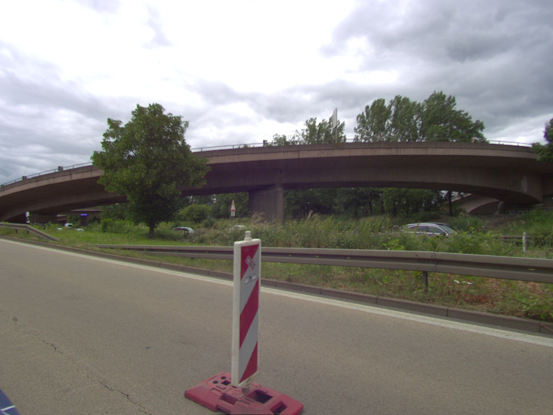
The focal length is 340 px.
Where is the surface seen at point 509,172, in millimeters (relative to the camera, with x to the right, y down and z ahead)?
(28085, -4068, 43642)

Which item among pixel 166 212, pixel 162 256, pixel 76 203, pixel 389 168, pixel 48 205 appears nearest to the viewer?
pixel 162 256

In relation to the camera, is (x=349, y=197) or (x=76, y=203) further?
(x=349, y=197)

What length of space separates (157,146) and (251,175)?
1766 cm

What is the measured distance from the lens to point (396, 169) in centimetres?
3651

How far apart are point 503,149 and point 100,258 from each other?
38443 mm

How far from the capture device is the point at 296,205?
185 feet

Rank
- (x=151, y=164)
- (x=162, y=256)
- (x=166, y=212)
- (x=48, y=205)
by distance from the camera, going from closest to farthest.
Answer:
(x=162, y=256)
(x=151, y=164)
(x=166, y=212)
(x=48, y=205)

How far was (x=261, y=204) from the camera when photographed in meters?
36.3

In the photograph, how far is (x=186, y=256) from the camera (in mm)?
9329

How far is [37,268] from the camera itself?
347 inches

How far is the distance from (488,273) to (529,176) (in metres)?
51.9

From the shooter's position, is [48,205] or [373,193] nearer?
[48,205]

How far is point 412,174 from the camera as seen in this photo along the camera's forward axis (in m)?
37.0

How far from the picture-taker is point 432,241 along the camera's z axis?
9564mm

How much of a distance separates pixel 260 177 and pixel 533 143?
26.9 m

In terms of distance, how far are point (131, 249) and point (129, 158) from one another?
11089 mm

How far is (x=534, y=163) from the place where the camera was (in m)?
42.1

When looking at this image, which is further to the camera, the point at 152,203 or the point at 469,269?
the point at 152,203

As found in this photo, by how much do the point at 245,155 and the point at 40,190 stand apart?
2709 cm

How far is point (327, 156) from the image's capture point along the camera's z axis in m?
31.1

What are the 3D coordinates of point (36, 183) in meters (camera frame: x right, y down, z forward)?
(-27.19, -2.68, 37.30)

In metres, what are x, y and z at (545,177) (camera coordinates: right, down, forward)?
(38.50, -4.23, 52.29)
